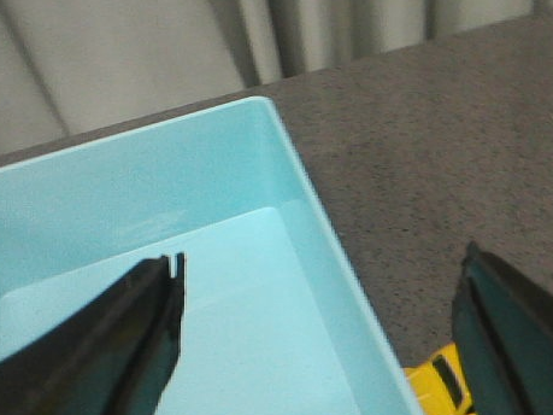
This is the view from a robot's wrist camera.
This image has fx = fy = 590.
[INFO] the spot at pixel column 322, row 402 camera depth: 35.4 cm
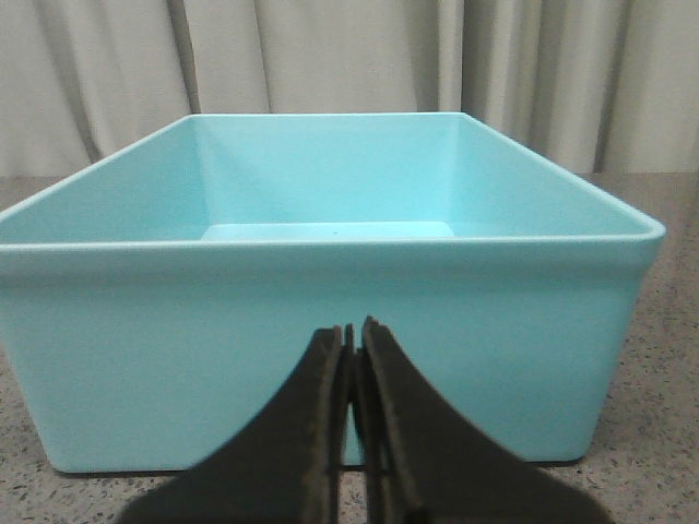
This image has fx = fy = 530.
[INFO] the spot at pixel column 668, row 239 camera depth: 45.5 cm
